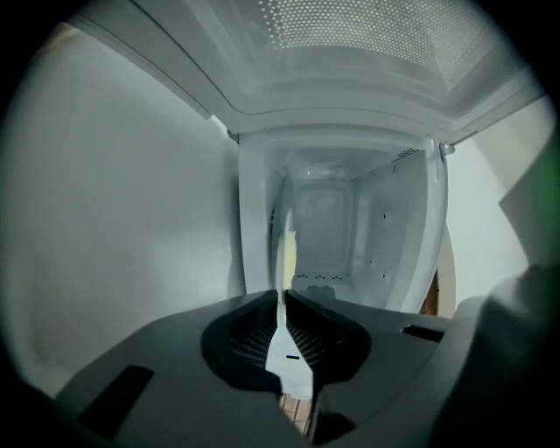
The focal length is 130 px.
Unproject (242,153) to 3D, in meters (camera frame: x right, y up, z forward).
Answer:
(-0.038, 0.073, 0.124)

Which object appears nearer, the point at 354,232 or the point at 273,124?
the point at 273,124

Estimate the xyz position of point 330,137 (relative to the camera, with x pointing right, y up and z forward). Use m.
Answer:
(0.051, 0.088, 0.115)

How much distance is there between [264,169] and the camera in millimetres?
124

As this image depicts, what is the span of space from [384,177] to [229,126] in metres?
0.253

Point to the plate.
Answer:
[285,248]

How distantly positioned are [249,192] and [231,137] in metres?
0.061

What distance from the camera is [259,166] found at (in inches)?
4.91

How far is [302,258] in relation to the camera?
0.394m

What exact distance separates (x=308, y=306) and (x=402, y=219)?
19.4 cm

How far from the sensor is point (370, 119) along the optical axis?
3.27 inches

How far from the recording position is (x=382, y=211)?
0.733 feet

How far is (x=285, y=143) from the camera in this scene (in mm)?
122

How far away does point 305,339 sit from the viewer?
0.075m

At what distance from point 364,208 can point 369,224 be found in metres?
0.045

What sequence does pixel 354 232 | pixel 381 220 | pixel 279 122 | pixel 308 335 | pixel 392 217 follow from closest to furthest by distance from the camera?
pixel 308 335 → pixel 279 122 → pixel 392 217 → pixel 381 220 → pixel 354 232

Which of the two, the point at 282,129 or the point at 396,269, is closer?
the point at 282,129

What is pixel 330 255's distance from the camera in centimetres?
38.2
